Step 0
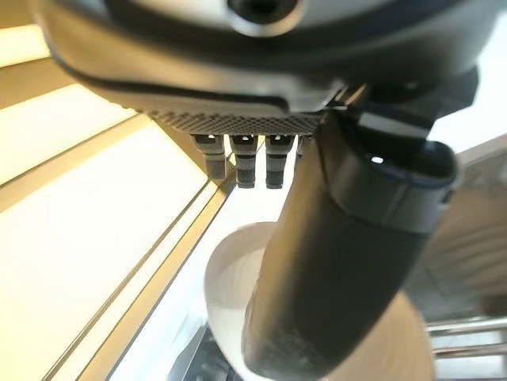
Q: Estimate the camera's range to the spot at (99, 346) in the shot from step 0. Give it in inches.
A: 17.7
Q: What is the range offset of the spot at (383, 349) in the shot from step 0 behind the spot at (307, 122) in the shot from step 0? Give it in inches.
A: 5.7
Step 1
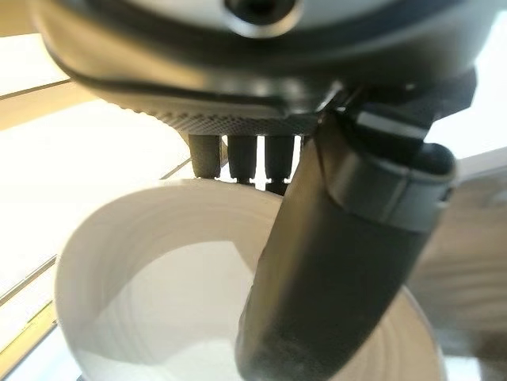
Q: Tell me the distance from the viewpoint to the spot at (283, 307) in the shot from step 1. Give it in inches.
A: 2.8
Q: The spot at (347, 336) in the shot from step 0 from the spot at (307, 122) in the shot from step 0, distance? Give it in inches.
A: 2.6
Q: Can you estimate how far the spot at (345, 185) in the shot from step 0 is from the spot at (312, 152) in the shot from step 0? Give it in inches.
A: 0.5
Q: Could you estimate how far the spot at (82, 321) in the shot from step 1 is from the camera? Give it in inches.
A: 5.7
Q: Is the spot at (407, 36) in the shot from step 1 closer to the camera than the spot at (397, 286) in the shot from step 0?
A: yes
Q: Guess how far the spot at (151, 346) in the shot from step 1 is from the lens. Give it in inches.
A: 6.4
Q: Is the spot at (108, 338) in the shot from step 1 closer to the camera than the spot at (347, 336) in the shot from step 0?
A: no
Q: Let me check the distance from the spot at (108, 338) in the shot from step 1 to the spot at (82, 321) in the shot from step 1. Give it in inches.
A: 0.8
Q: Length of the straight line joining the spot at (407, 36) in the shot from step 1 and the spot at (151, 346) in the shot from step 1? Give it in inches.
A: 8.0
